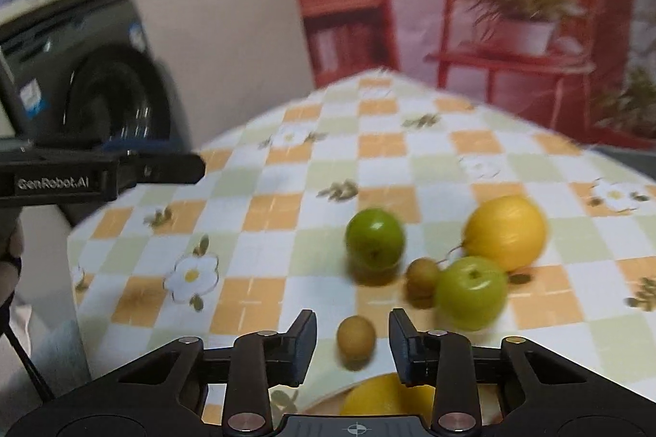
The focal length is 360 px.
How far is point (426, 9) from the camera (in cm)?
67.8
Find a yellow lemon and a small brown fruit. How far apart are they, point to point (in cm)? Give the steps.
Yellow lemon: pixel (506, 232), depth ≈ 22.4 cm
Small brown fruit: pixel (357, 338), depth ≈ 20.8 cm
Gap in the image plane ≈ 11.8 cm
Depth gap = 22.4 - 20.8 = 1.6 cm
Total distance = sqrt(gap in the image plane^2 + depth gap^2) = sqrt(11.8^2 + 1.6^2) = 11.9 cm
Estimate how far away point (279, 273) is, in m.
0.282
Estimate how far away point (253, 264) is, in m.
0.293
